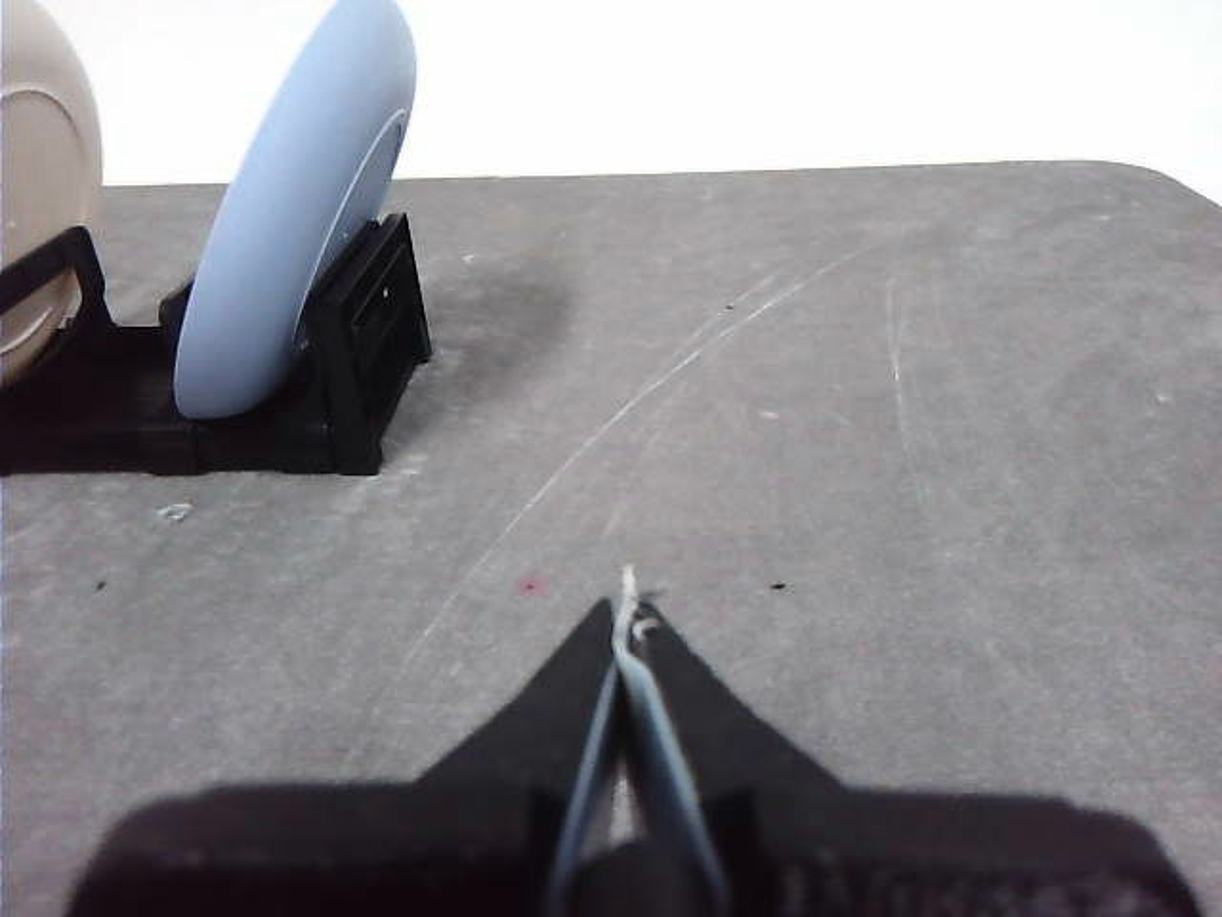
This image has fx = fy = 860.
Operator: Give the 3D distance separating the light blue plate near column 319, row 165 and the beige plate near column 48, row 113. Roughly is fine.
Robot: 18 centimeters
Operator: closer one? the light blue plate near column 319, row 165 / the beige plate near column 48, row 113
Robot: the light blue plate
